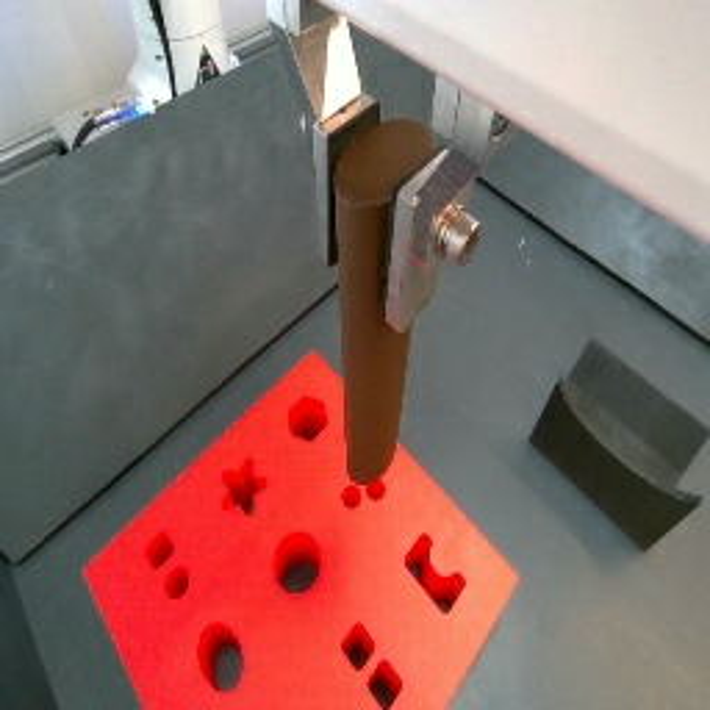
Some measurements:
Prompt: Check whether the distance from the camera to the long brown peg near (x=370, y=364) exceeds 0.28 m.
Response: No

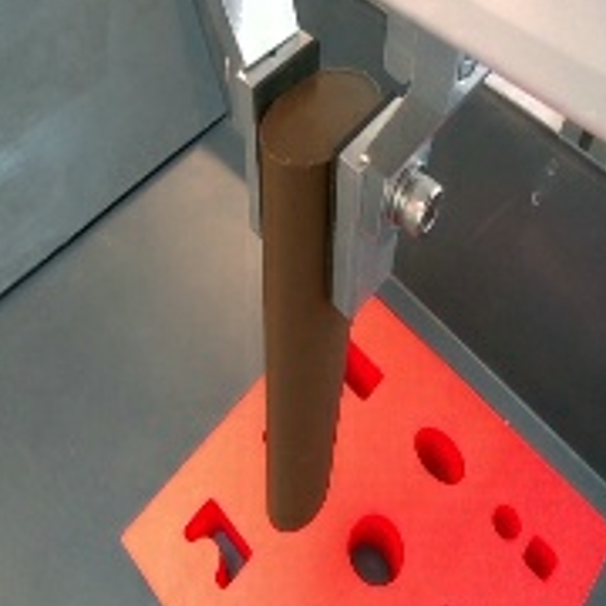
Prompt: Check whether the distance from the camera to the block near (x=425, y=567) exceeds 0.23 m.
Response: Yes

